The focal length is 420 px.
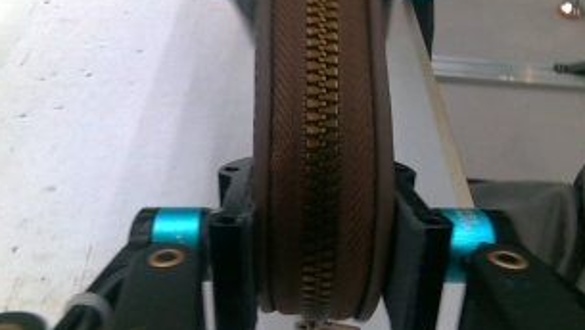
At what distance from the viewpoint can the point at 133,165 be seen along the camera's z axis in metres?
0.203

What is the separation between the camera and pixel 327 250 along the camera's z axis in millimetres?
86

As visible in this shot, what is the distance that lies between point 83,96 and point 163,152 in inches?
2.54

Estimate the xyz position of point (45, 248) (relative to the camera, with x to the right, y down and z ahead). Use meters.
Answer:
(-0.108, 0.036, 0.175)

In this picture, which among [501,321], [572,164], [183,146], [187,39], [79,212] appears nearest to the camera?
[501,321]

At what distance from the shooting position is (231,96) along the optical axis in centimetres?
23.3

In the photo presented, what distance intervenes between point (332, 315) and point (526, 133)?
4.317 ft

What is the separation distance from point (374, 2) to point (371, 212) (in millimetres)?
44

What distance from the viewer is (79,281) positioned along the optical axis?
16.6 cm

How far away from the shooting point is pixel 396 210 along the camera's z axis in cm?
8.8

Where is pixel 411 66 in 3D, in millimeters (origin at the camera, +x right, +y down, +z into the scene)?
(70, -58, 253)

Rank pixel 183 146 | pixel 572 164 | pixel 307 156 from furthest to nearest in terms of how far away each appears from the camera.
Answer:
pixel 572 164 → pixel 183 146 → pixel 307 156

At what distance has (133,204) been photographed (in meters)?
0.189

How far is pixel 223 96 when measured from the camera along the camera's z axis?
9.17 inches

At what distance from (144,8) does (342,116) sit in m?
0.244

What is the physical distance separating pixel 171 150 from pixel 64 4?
0.156m

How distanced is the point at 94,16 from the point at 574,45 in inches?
65.11

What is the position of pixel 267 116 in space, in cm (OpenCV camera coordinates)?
(-0.5, -1.0, 8.5)

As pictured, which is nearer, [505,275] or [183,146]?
[505,275]

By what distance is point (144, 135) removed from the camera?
215 millimetres

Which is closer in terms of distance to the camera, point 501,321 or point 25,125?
point 501,321

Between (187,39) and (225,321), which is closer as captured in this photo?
(225,321)

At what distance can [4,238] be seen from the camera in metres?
0.176
